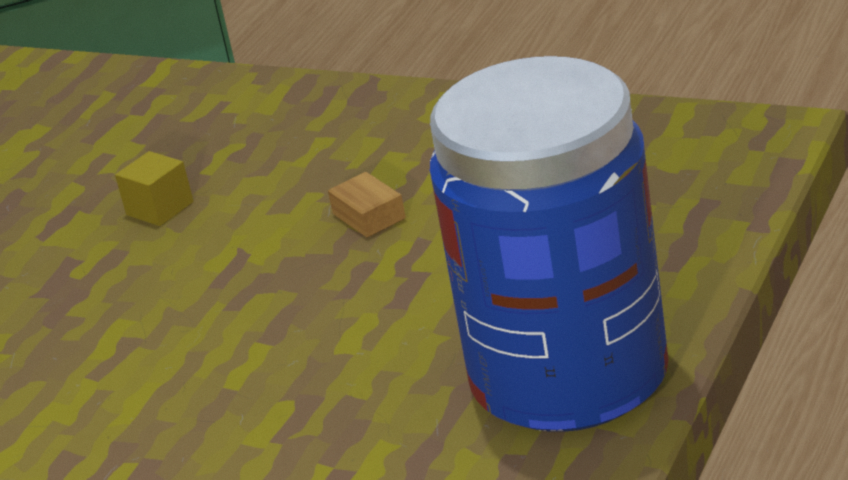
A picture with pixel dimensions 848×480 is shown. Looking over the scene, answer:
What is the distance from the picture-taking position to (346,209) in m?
0.85

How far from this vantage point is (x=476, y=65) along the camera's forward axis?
2.85 meters

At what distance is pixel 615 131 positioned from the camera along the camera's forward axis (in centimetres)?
66.5

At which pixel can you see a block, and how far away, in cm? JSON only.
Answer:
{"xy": [366, 204], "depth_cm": 84.6}

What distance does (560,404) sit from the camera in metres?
0.71

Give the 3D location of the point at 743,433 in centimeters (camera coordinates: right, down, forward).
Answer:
(33.2, 20.1, 208.0)

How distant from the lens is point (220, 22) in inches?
89.53

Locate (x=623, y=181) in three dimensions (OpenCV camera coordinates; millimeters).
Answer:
(67, -20, 671)

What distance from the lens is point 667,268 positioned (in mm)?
796

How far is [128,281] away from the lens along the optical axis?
85.1 centimetres

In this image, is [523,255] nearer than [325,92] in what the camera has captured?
Yes

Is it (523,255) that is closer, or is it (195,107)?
(523,255)

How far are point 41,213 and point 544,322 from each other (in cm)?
31.3

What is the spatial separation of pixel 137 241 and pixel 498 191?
10.20 inches

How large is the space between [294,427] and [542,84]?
0.534 feet

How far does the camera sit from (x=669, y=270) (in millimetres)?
794

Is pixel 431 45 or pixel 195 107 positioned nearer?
pixel 195 107

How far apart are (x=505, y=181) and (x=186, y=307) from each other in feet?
0.70
